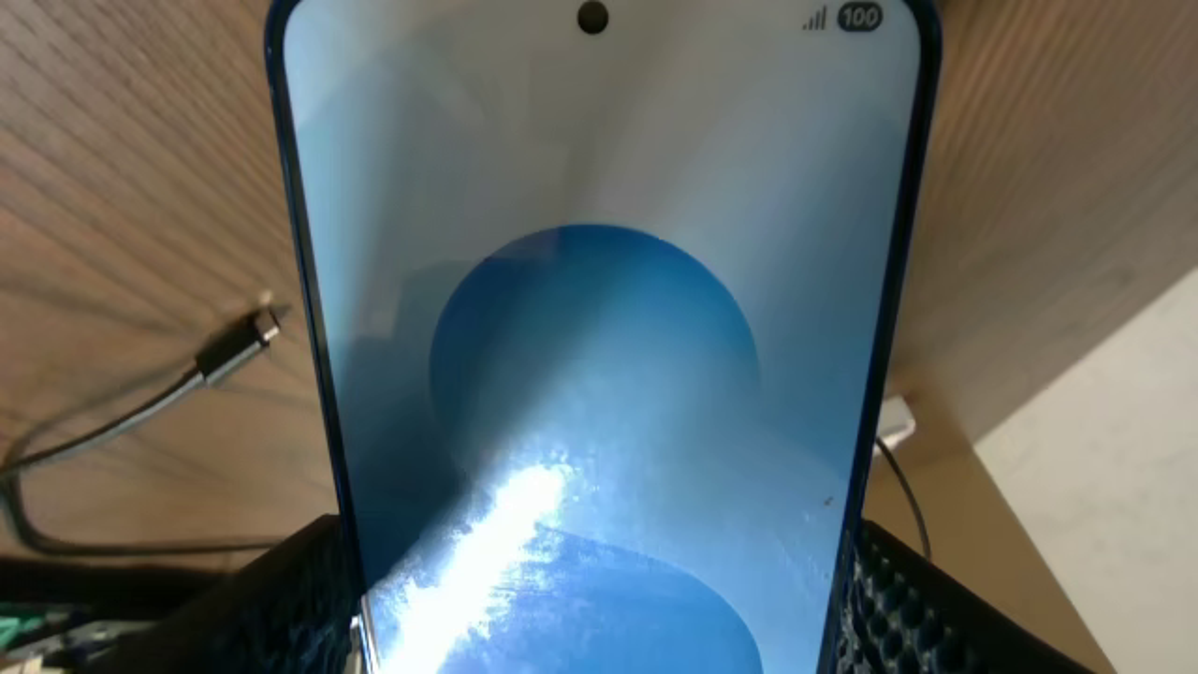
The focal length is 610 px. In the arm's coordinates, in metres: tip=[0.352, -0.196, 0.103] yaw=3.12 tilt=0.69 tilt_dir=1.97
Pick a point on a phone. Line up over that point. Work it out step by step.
Phone: at (601, 180)
Spot straight below the gripper: (597, 552)
Error right in the picture ≈ 0.011 m
Error up in the picture ≈ 0.046 m
Picture right, in the arm's axes = (cos(yaw), sin(yaw)) = (cos(3.12), sin(3.12)) = (-1.000, 0.022)
Picture up, in the arm's axes = (-sin(yaw), cos(yaw)) = (-0.022, -1.000)
Move = error right × picture right + error up × picture up = 0.011 × (-1.000, 0.022) + 0.046 × (-0.022, -1.000) = (-0.012, -0.046) m
Goal = tip + move = (0.352, -0.196) + (-0.012, -0.046) = (0.340, -0.242) m
Length of the move = √((-0.012)² + (-0.046)²) = 0.048 m
Lined up to begin with (within 0.02 m)? 0.048 ≥ 0.02, so no
